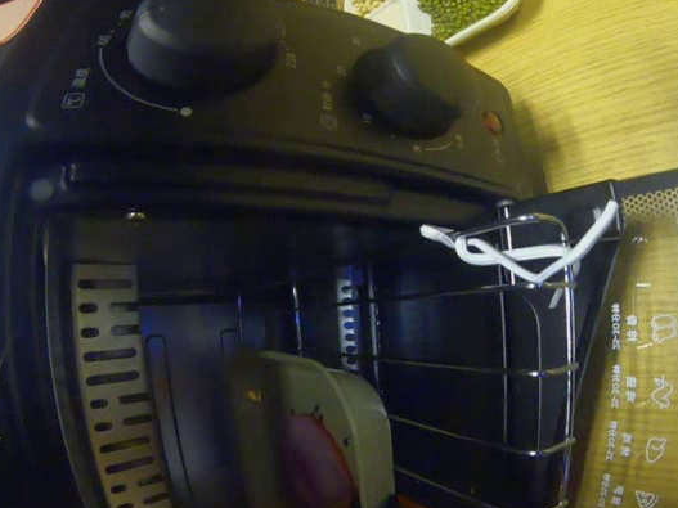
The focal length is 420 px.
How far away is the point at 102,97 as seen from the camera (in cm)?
7.8

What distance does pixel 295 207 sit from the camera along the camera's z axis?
0.362ft

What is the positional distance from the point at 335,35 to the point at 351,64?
1.5 cm

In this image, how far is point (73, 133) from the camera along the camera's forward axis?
0.074 metres

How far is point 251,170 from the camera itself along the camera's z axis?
0.336 ft

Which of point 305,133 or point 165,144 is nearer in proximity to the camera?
point 165,144

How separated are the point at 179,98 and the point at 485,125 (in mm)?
115

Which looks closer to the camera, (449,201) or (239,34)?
(239,34)

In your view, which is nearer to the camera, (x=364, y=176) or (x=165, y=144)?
(x=165, y=144)

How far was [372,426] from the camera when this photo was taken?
0.128 m

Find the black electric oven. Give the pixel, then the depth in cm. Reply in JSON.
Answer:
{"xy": [255, 102], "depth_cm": 10.0}

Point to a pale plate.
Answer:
[293, 416]

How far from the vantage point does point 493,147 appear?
0.497 ft

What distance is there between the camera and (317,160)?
109 mm

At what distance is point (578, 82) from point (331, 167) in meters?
0.135

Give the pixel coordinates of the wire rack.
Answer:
(486, 377)

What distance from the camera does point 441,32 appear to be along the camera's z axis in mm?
211

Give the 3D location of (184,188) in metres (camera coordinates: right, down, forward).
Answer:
(-0.036, -0.019, 0.093)

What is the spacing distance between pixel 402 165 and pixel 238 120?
51mm

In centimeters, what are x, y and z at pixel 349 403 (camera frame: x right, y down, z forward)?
(0.3, 5.6, 13.0)
